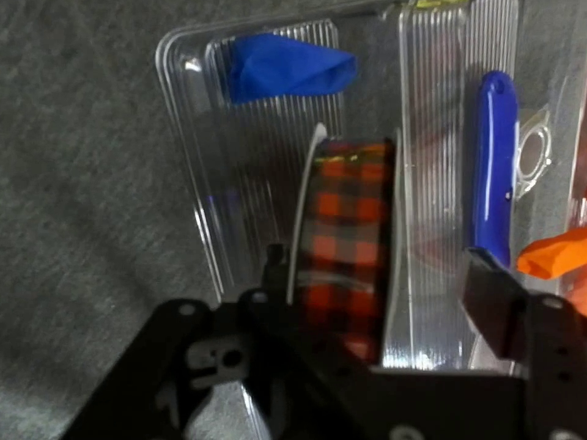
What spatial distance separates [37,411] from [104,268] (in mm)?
56

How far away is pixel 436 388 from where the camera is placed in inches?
3.57

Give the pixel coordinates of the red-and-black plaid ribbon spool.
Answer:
(348, 239)

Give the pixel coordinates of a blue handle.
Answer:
[496, 165]

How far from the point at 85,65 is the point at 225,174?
0.062 metres

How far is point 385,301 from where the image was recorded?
133 millimetres

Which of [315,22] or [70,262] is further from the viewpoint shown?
[315,22]

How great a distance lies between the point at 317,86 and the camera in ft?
0.555

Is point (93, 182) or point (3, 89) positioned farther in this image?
point (93, 182)

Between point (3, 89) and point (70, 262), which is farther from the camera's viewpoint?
point (70, 262)

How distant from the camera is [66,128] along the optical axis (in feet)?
0.467

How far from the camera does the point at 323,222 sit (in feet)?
0.473

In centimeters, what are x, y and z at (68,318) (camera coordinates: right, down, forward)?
(-7.9, 3.5, 15.9)

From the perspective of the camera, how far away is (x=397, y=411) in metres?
0.074

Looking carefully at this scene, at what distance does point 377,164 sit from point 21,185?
114mm

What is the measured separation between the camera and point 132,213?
162 millimetres

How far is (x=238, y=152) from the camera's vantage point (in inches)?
7.09

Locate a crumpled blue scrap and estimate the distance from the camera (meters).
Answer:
(289, 67), 0.158 meters

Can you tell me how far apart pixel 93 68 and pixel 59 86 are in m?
0.012

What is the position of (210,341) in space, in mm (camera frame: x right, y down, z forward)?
(-21, 30, 112)
